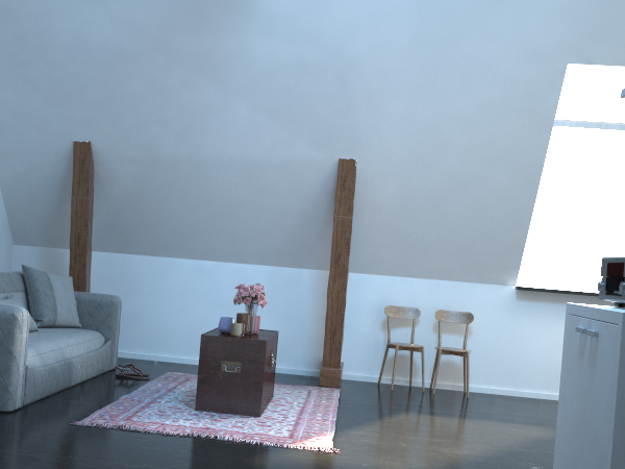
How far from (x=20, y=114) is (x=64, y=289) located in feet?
5.10

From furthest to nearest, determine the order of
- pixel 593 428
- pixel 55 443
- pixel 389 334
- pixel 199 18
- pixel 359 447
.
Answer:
pixel 389 334
pixel 199 18
pixel 359 447
pixel 55 443
pixel 593 428

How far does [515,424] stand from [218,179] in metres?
3.08

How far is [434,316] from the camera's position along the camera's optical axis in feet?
27.0

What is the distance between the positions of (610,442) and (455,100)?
420 cm

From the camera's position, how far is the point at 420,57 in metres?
6.92

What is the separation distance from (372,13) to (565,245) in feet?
61.1

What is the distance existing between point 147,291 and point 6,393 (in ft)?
10.6

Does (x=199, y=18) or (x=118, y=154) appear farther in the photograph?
(x=118, y=154)

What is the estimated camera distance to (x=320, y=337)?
8269 millimetres

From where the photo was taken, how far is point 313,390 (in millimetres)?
7246

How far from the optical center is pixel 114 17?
6.91 meters

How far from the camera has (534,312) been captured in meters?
8.20

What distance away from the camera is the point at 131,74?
7.20m

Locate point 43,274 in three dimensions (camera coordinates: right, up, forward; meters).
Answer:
(-2.09, -0.31, 7.04)

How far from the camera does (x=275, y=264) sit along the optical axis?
829 centimetres

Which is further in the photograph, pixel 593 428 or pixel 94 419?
pixel 94 419

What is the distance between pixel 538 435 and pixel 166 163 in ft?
12.0

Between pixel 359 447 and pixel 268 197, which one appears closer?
pixel 359 447

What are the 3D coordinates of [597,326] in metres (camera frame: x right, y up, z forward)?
(1.08, -0.35, 3.61)

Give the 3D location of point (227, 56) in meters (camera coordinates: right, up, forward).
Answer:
(-0.65, 1.35, 7.04)

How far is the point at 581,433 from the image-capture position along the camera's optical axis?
370 centimetres

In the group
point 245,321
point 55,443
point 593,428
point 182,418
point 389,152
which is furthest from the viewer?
point 389,152
